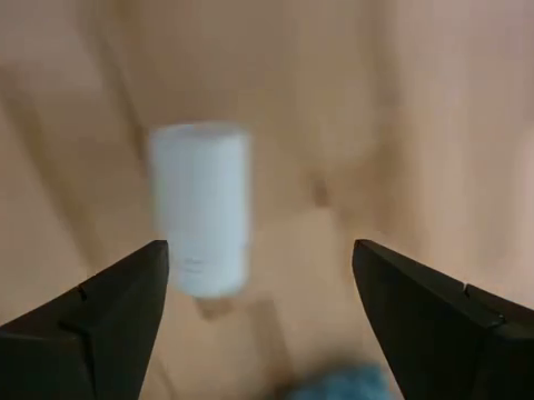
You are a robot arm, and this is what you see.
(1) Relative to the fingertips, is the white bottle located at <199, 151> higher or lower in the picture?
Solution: higher
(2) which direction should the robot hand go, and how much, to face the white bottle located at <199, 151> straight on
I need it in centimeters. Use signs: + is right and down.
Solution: [-2.5, -2.3]
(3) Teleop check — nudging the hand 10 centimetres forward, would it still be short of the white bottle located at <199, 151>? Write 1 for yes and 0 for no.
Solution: 0
